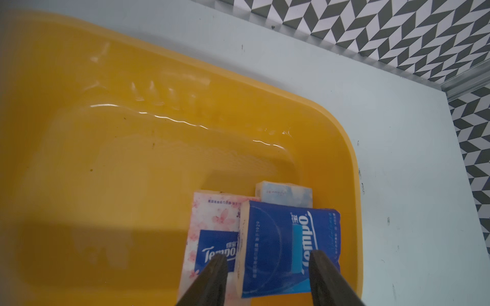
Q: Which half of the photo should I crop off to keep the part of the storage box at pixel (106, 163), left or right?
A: Right
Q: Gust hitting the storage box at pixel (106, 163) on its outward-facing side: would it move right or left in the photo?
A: Right
